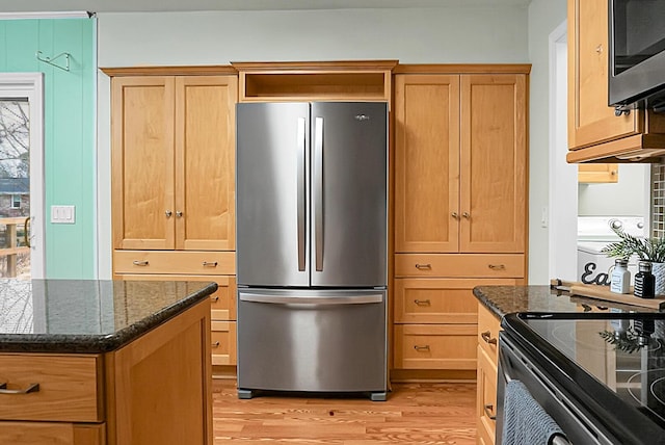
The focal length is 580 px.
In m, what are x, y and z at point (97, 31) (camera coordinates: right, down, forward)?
(-1.61, -1.30, 3.99)

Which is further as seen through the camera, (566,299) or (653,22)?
(566,299)

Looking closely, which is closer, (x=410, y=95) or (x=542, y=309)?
(x=542, y=309)

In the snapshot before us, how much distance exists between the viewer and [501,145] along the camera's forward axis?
3713 mm

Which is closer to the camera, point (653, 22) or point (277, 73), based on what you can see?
point (653, 22)

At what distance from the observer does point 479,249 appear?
371 centimetres

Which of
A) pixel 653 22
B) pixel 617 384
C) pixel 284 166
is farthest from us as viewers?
pixel 284 166

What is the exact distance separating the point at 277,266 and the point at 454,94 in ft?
5.12

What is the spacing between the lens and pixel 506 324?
147 centimetres

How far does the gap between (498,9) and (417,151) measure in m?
1.08

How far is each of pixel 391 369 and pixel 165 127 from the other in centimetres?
214

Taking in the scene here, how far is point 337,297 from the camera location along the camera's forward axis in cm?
341

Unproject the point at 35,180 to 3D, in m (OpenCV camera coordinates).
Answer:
(-2.05, -0.29, 4.05)

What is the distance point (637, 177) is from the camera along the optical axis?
5.18m

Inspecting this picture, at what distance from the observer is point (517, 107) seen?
3.69m

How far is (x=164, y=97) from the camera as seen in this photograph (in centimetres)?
378

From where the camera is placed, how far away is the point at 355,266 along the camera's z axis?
3424 millimetres

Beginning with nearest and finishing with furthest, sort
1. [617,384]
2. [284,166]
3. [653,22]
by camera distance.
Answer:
1. [617,384]
2. [653,22]
3. [284,166]

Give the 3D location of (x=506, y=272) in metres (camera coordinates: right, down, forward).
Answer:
(1.10, 0.32, 3.70)

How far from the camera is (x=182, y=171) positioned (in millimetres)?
3771

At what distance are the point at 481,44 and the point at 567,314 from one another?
2649 mm

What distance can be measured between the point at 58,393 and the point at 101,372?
0.11 m

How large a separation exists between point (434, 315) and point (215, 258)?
1448mm
